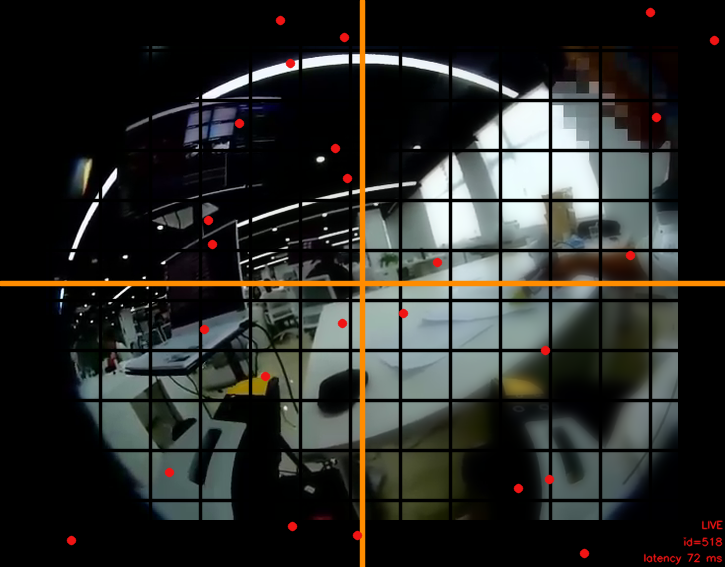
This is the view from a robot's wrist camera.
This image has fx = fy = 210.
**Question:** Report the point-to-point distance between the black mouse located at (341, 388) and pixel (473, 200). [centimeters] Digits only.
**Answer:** 383

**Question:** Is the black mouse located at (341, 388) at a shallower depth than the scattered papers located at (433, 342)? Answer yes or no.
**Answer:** Yes.

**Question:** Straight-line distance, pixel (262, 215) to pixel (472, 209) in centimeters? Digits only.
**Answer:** 418

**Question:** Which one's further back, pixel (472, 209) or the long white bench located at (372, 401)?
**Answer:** pixel (472, 209)

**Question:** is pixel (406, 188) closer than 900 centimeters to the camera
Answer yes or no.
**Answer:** Yes.

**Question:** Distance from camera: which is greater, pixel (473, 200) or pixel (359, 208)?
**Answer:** pixel (359, 208)

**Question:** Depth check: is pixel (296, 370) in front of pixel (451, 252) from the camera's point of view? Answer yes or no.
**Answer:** Yes.

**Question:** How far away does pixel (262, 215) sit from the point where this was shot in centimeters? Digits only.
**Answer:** 368

